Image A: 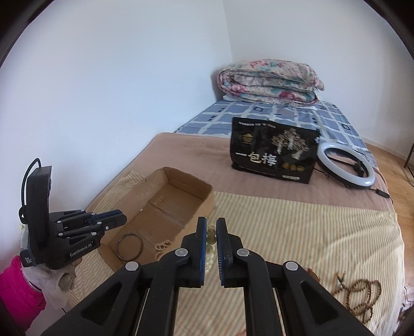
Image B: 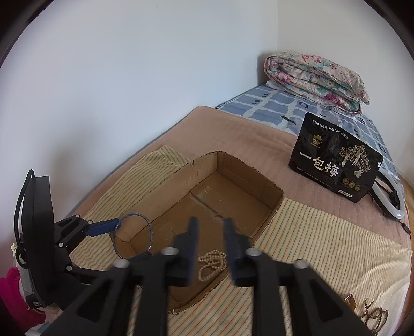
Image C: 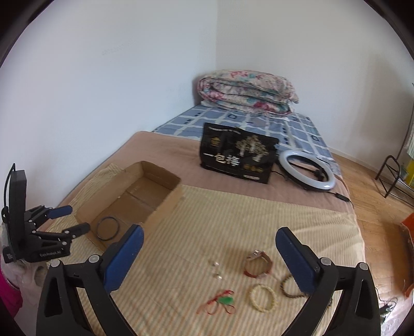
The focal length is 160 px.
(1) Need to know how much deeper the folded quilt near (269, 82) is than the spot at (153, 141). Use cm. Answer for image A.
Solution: 21.9
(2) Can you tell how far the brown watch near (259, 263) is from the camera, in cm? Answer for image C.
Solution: 28.9
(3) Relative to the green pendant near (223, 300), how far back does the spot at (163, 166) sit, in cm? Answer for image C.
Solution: 30.4
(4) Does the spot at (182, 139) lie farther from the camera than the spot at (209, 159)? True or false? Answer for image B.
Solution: True.
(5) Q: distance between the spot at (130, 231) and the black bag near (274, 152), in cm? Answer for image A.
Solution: 40.8
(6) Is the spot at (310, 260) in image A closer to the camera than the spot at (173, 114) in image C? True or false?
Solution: True.
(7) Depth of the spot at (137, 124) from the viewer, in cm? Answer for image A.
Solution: 57.1
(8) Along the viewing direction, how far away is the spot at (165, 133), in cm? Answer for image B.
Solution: 48.6
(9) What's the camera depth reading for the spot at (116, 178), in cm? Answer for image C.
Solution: 39.2
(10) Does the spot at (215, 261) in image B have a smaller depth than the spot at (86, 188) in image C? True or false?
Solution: True.
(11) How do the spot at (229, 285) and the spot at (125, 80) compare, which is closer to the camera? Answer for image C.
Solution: spot at (229, 285)
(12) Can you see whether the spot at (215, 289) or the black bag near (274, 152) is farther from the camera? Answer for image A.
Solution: black bag near (274, 152)
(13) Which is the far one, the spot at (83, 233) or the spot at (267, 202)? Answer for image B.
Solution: spot at (267, 202)
